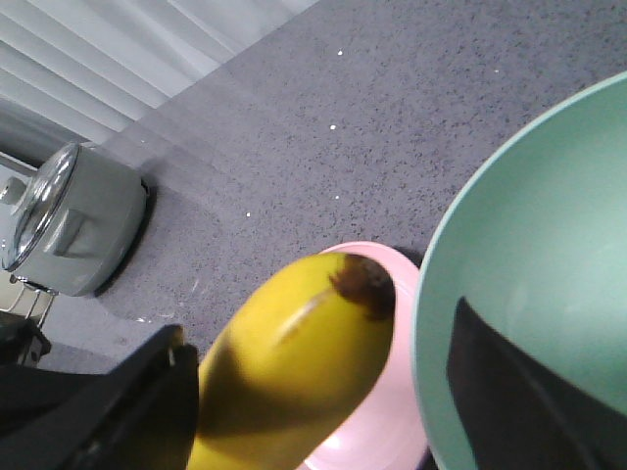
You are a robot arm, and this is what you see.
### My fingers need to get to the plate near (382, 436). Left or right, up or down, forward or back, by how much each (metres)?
0.042 right, 0.168 down, 0.148 forward

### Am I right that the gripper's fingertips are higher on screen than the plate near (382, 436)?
yes

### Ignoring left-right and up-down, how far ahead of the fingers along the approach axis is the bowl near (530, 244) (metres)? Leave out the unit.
0.126

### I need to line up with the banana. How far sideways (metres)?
0.005 left

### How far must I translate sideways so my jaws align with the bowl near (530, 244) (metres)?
0.106 right

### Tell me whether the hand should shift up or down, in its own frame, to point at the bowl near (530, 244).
down

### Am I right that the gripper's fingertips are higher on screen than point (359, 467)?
yes

